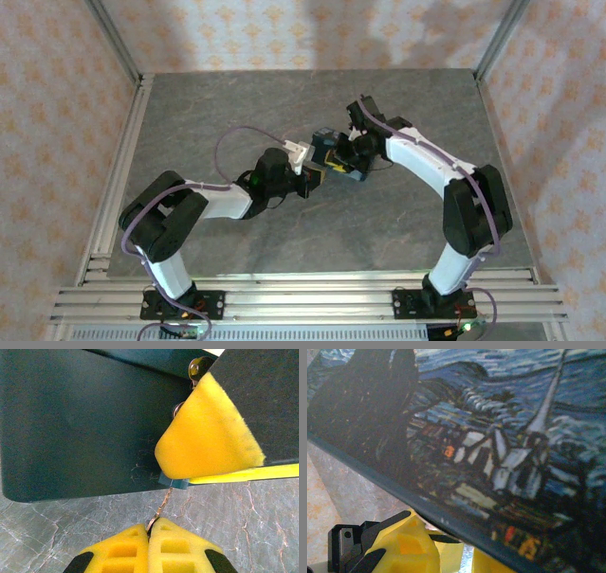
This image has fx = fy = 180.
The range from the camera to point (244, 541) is 229 millimetres.
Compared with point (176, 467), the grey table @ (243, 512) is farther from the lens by 181 millimetres.
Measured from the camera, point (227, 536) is 221 millimetres away.
